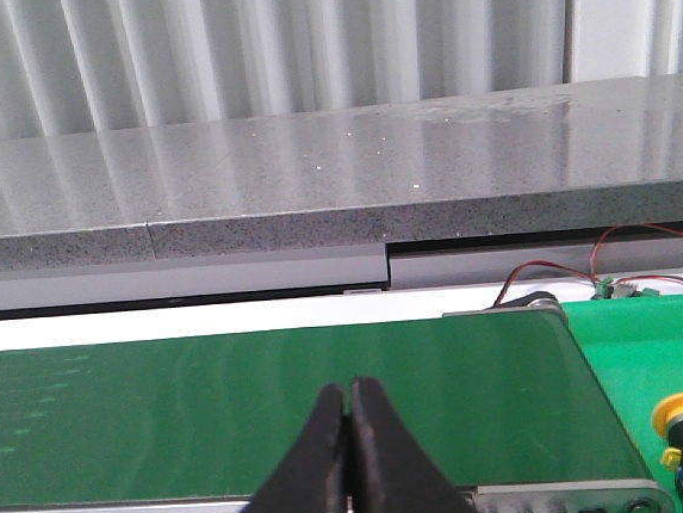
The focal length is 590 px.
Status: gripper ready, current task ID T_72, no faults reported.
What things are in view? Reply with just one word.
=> Machinery
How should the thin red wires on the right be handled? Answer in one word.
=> Gently
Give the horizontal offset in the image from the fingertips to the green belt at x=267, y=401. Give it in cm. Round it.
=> Left 5cm.
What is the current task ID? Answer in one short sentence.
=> The current task ID is T_72.
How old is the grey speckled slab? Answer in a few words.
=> Can't tell from the photo.
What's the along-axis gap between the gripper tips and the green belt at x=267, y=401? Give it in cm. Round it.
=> 19cm.
